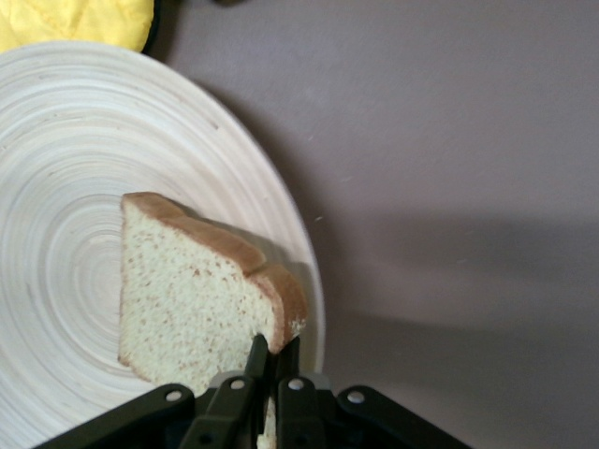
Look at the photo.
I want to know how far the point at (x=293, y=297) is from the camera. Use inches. approximately 6.1 in
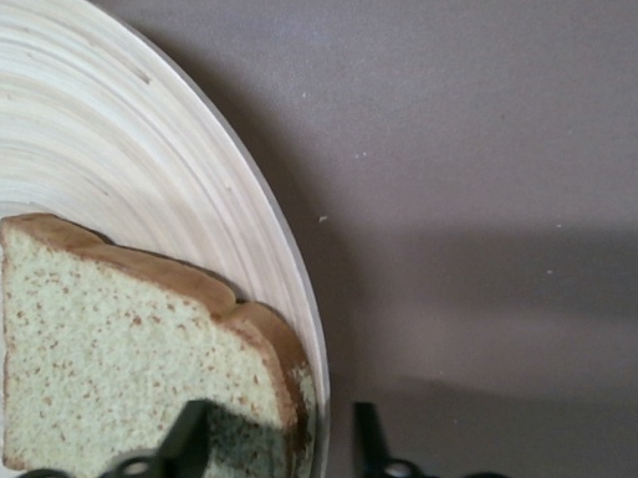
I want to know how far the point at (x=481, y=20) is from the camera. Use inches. approximately 6.6 in
